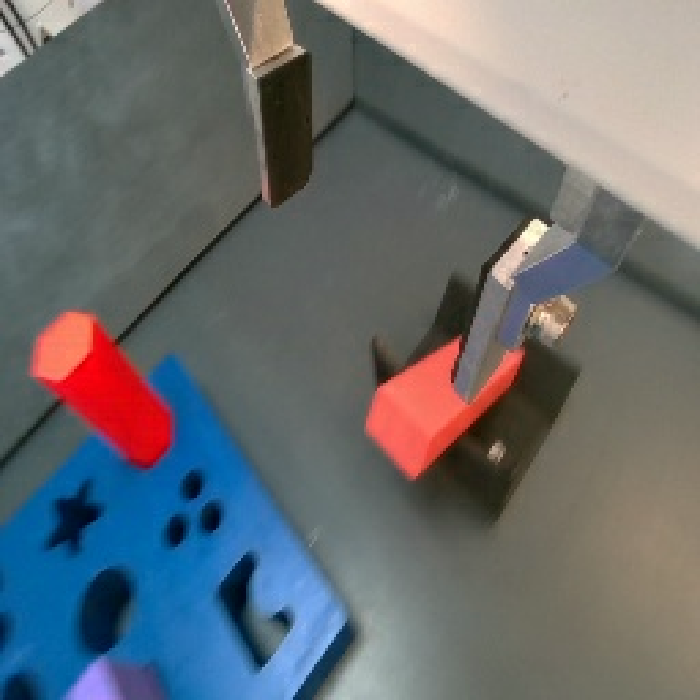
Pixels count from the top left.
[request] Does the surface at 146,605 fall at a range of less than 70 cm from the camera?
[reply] yes
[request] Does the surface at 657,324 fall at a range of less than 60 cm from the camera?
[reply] yes
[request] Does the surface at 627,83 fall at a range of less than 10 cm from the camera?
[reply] yes
